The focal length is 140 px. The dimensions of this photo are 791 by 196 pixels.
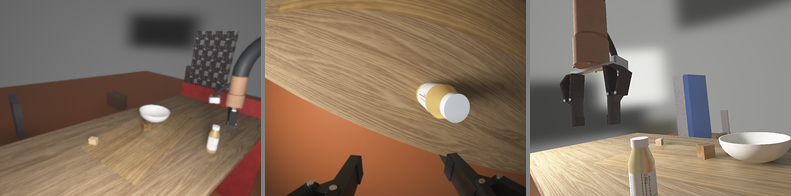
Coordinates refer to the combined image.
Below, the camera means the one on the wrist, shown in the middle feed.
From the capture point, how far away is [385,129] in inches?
10.51

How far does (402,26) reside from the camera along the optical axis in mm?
240

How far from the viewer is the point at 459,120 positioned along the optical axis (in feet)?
0.44

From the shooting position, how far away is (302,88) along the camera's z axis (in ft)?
0.83

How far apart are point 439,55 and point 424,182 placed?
131.0 centimetres

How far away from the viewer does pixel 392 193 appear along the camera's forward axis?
1.19 meters

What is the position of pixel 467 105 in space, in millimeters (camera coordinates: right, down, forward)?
(74, 8, 132)

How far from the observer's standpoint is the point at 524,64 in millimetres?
252

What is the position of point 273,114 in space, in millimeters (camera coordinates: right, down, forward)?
(-1262, 160, 1055)

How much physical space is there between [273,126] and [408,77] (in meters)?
1.60

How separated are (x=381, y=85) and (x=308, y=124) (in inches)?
45.10

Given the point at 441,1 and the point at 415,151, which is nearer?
the point at 441,1

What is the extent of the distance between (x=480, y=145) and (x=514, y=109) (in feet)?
0.44

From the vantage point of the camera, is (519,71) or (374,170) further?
(374,170)

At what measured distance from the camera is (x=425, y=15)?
236mm

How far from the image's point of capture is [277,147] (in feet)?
3.63

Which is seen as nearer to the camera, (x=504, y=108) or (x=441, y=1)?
(x=441, y=1)
